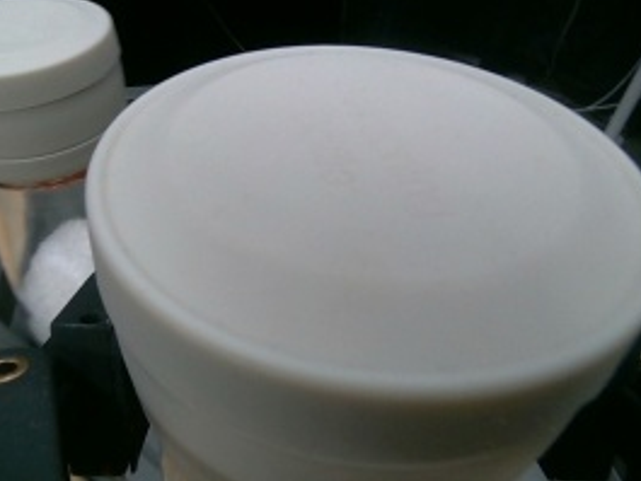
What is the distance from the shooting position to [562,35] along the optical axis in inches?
74.83

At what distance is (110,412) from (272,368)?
0.039 meters

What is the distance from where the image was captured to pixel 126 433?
7.5 centimetres

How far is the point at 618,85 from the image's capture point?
1.852m

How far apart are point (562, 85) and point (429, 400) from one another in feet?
7.202

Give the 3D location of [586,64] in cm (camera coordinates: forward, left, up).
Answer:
(191.9, -93.1, 62.3)

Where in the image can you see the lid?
[368, 259]

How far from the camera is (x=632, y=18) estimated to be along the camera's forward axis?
5.871 ft

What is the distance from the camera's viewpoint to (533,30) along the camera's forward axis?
1.937 meters

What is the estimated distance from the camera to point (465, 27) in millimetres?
2045

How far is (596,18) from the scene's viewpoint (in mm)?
1838

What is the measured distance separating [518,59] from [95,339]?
2.196m

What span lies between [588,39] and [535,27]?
17.9 centimetres

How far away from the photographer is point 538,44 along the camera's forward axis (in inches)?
77.04

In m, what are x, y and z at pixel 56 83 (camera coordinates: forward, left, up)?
(0.154, 0.081, 0.048)
